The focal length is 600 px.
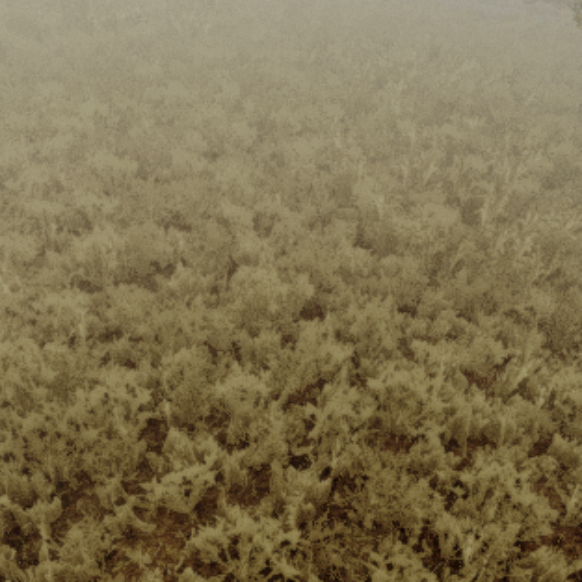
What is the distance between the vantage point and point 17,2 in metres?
13.8

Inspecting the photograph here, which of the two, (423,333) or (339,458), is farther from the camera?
(423,333)

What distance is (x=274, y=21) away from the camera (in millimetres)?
16012

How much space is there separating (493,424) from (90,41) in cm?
1106

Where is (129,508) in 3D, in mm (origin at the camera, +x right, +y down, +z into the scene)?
(-1160, 1585, 4226)

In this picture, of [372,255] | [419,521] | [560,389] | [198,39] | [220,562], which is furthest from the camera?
[198,39]

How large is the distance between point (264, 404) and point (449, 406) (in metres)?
1.66

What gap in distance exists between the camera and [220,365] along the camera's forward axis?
5611 millimetres

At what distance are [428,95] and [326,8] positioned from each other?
6130 mm

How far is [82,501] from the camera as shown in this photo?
14.7ft

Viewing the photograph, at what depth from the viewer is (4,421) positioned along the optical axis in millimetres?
4869

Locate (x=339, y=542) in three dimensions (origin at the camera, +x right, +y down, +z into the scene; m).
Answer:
(0.36, 1.84, 4.15)

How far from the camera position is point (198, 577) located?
3756mm

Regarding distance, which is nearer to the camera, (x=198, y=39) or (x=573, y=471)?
(x=573, y=471)

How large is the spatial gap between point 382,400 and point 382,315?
1005mm

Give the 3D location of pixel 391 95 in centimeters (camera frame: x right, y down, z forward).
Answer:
(188, -352, 1125)

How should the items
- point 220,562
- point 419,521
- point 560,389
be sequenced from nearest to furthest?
point 220,562
point 419,521
point 560,389

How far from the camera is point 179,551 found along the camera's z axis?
422 centimetres

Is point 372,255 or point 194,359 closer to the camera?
point 194,359

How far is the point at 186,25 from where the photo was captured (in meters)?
14.2

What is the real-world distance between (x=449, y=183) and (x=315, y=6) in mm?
11421

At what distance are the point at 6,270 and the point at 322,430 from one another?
11.8ft

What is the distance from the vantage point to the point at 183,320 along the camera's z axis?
5449 mm
